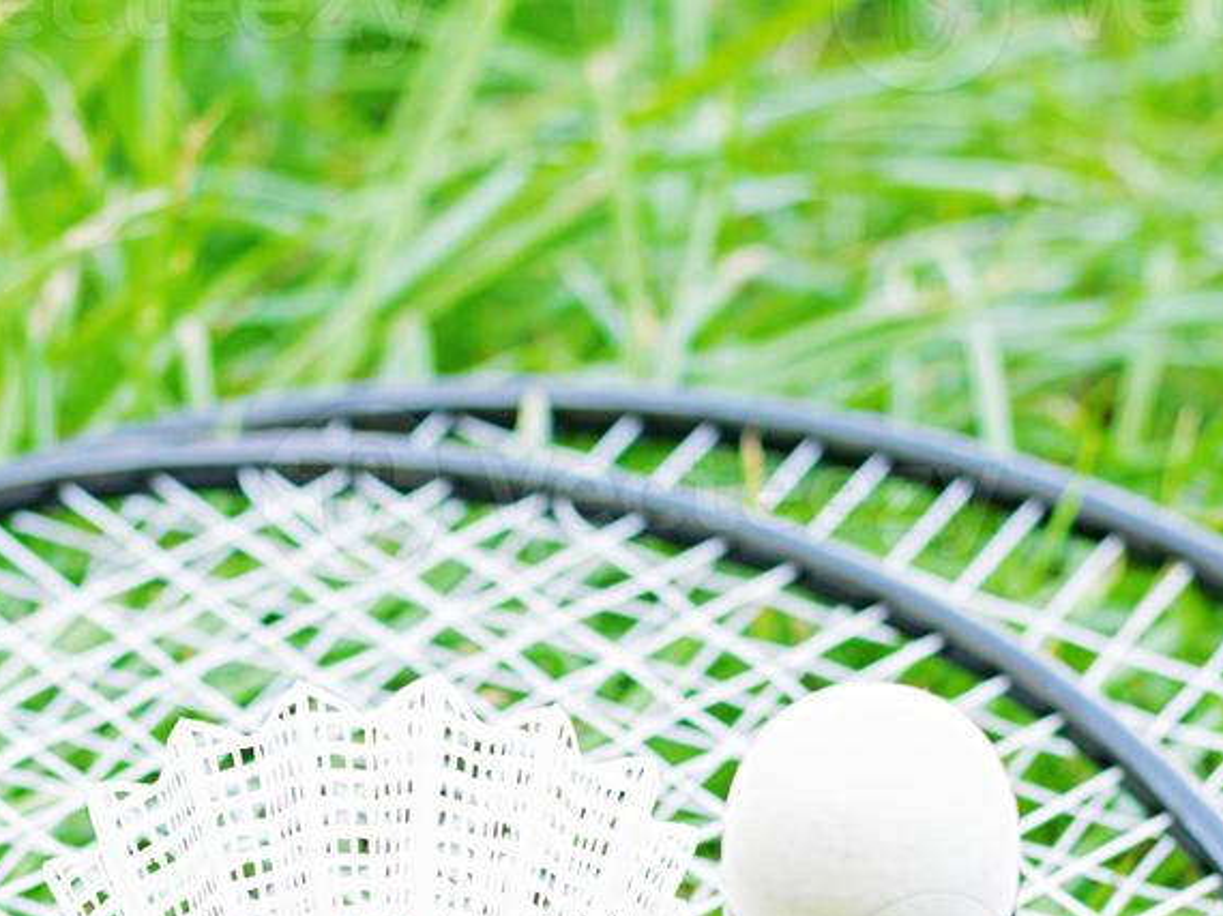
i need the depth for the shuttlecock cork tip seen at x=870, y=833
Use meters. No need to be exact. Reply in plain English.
The distance between the lens and the shuttlecock cork tip seen at x=870, y=833 is 0.44 meters.

